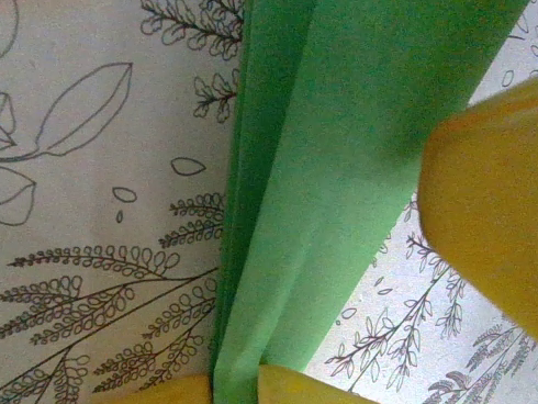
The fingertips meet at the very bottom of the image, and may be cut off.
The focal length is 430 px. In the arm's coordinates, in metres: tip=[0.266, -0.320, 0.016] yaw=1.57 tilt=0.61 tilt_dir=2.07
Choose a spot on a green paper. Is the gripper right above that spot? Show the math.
Green paper: at (399, 46)
Going straight down, the gripper lands at: (231, 387)
Offset right in the image ≈ 0.033 m
Offset up in the image ≈ 0.072 m
Image right, in the arm's axes = (cos(yaw), sin(yaw)) = (cos(1.57), sin(1.57)) = (0.001, 1.000)
Image up, in the arm's axes = (-sin(yaw), cos(yaw)) = (-1.000, 0.001)
Move = offset right × image right + offset up × image up = 0.033 × (0.001, 1.000) + 0.072 × (-1.000, 0.001) = (-0.072, 0.033) m
Target = tip + move = (0.266, -0.320) + (-0.072, 0.033) = (0.194, -0.287) m
Distance to move = √((-0.072)² + 0.033²) = 0.079 m
Lined up (within 0.02 m)? 0.079 ≥ 0.02, so no
